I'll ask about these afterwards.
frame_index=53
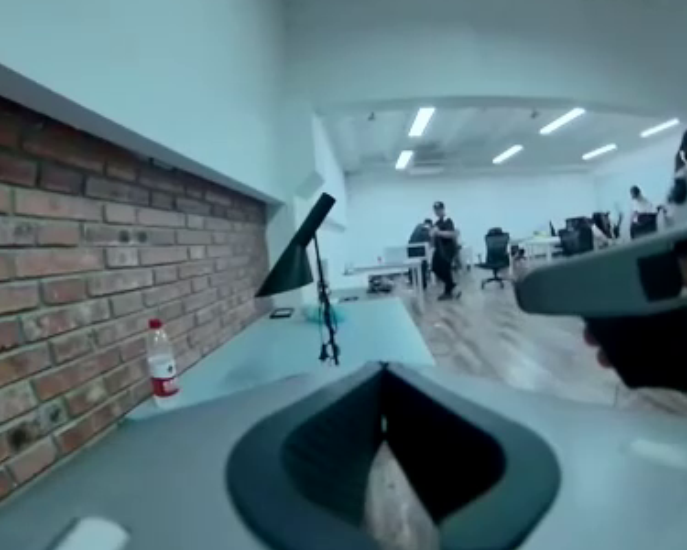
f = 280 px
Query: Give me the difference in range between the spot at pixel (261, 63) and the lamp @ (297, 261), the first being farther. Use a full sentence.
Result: Relative to the camera, the spot at pixel (261, 63) is deeper than the lamp @ (297, 261) by 0.55 meters.
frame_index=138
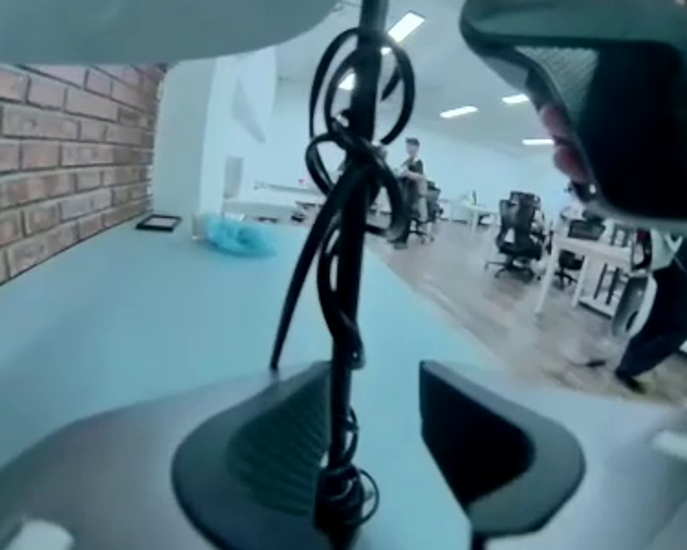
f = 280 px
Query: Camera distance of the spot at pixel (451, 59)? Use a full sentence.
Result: The z-distance from the camera to the spot at pixel (451, 59) is 3.05 meters.
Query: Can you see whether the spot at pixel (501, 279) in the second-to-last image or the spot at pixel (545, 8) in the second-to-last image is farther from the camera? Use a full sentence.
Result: Ranking the spot at pixel (501, 279) in the second-to-last image and the spot at pixel (545, 8) in the second-to-last image by depth, the farther comes out as the spot at pixel (501, 279) in the second-to-last image.
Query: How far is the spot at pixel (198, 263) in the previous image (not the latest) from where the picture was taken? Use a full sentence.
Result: The estimated depth of the spot at pixel (198, 263) in the previous image (not the latest) from the camera is 1.01 meters.
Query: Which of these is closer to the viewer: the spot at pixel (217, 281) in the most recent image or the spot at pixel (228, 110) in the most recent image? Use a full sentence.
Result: Of the spot at pixel (228, 110) in the most recent image and the spot at pixel (217, 281) in the most recent image, the one nearer the lens is the spot at pixel (217, 281) in the most recent image.
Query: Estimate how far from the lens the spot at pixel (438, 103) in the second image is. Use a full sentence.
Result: The spot at pixel (438, 103) in the second image appears at a camera distance of 3.87 meters.
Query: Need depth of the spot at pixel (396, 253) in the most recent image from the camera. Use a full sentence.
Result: As far as I can tell, the spot at pixel (396, 253) in the most recent image is 3.56 meters from the camera.
